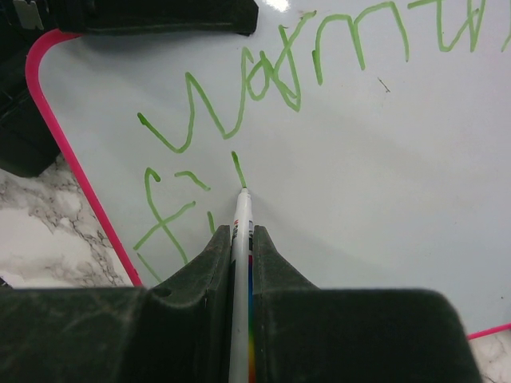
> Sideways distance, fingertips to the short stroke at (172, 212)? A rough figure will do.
Left 0.04 m
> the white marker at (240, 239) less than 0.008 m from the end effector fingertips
No
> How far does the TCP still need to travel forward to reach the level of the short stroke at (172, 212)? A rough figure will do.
0.03 m
